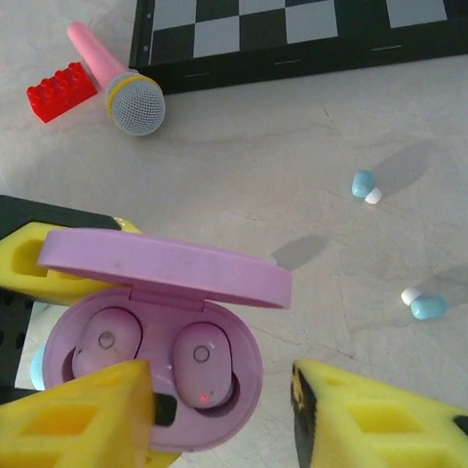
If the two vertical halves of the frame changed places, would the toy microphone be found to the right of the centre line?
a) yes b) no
a)
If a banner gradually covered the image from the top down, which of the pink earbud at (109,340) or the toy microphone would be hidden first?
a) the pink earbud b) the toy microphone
b)
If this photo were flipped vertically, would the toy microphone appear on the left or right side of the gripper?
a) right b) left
b)
